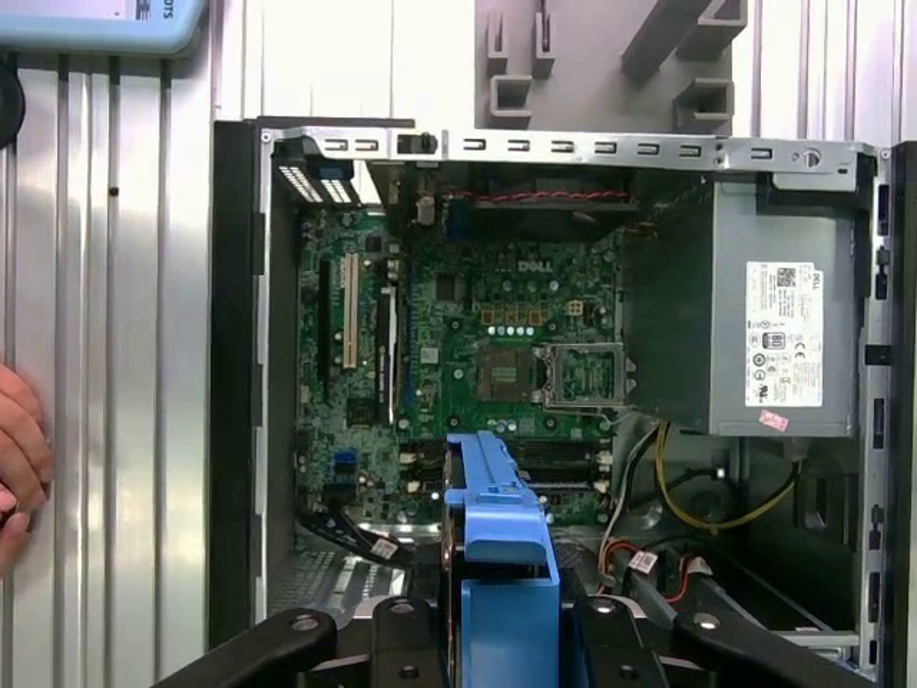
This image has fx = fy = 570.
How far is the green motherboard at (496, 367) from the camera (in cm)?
42.8
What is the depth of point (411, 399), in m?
0.437
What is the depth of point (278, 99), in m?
0.454
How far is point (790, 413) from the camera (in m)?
0.304
